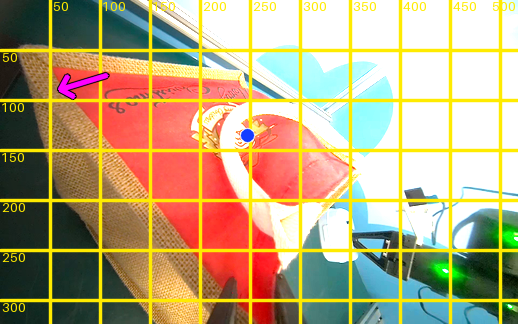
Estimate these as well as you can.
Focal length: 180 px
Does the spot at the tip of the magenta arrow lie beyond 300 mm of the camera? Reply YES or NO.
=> NO.
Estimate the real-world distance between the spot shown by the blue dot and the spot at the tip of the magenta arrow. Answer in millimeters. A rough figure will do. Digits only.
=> 144
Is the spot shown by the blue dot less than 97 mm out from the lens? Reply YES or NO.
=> NO.
